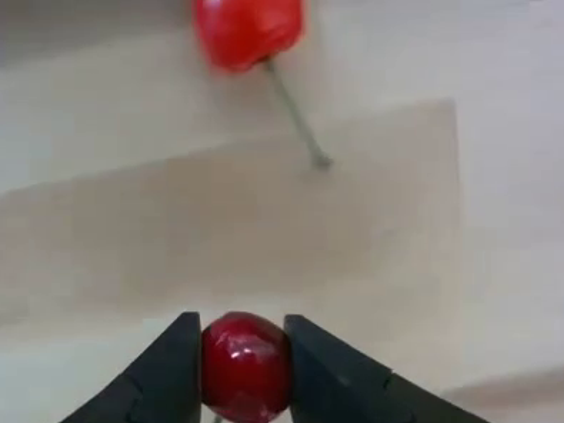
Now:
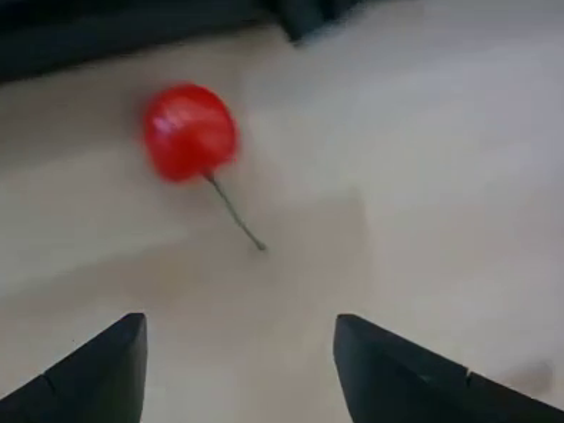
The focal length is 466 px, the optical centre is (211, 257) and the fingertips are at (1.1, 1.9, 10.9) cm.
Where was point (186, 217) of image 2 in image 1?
[241, 123]
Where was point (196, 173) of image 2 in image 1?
[252, 59]
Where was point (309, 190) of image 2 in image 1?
[389, 97]
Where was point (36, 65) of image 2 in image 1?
out of view
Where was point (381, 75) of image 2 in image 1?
out of view
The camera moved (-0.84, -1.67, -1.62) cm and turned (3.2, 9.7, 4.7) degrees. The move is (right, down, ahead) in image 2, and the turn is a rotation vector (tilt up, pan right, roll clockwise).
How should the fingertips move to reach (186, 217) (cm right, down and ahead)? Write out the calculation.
Match in image 1: (241, 123)
Lens distortion: small
With the camera's turn undone = (241, 123) rotated by (-3.2, -9.7, -4.7) degrees = (152, 151)
Parallax in y = 151 - 217 = -66 px
Pixels from centre = 151 - 257 = -106 px
Depth = (focal length * move down - pixels from centre * move ahead) / parallax = (466 * (-1.67) - (-106) * (-1.62)) / (-66) = (-778.22 - 171.72) / (-66) = -949.94 / (-66) = 14.4 cm
Right of the camera = (x - centre x) * depth / focal length = (186 - 211) * 14.4 / 466 = -0.8 cm
Down from the camera = (y - centre y) * depth / focal length = (217 - 257) * 14.4 / 466 = -1.2 cm
Offset = (right, down, depth) - fingertips = (-0.8, -1.2, 14.4) - (1.1, 1.9, 10.9) = (-1.9, -3.1, 3.5) cm
Is that point where the fingertips would close? no
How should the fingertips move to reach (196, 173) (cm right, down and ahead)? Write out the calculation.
Match in image 1: (252, 59)
Lens distortion: small
With the camera's turn undone = (252, 59) rotated by (-3.2, -9.7, -4.7) degrees = (158, 89)
Parallax in y = 89 - 173 = -84 px
Pixels from centre = 89 - 257 = -168 px
Depth = (focal length * move down - pixels from centre * move ahead) / parallax = (466 * (-1.67) - (-168) * (-1.62)) / (-84) = (-778.22 - 272.16) / (-84) = -1050.38 / (-84) = 12.5 cm
Right of the camera = (x - centre x) * depth / focal length = (196 - 211) * 12.5 / 466 = -0.4 cm
Down from the camera = (y - centre y) * depth / focal length = (173 - 257) * 12.5 / 466 = -2.3 cm
Offset = (right, down, depth) - fingertips = (-0.4, -2.3, 12.5) - (1.1, 1.9, 10.9) = (-1.5, -4.2, 1.6) cm
Is that point where the fingertips would close? no
